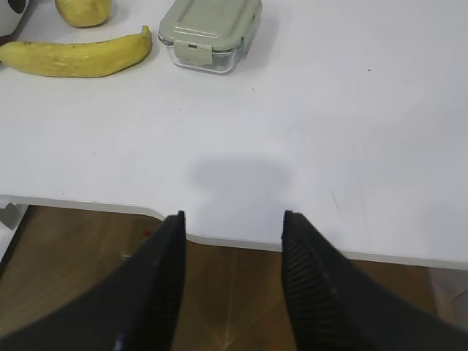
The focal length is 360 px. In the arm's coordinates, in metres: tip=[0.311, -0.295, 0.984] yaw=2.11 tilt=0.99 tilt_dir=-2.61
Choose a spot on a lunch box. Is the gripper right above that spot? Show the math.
Lunch box: at (210, 33)
Going straight down, the gripper lands at: (222, 325)
Error right in the picture: about -0.015 m
Error up in the picture: about 0.298 m
Picture right, in the arm's axes = (cos(yaw), sin(yaw)) = (cos(2.11), sin(2.11)) = (-0.513, 0.858)
Picture up, in the arm's axes = (-sin(yaw), cos(yaw)) = (-0.858, -0.513)
Move = error right * picture right + error up * picture up = -0.015 * (-0.513, 0.858) + 0.298 * (-0.858, -0.513) = (-0.248, -0.166) m
Target = tip + move = (0.311, -0.295) + (-0.248, -0.166) = (0.063, -0.461) m
Distance to move = sqrt((-0.248)^2 + (-0.166)^2) = 0.298 m
Lined up (within 0.02 m)? 0.298 >= 0.02, so no
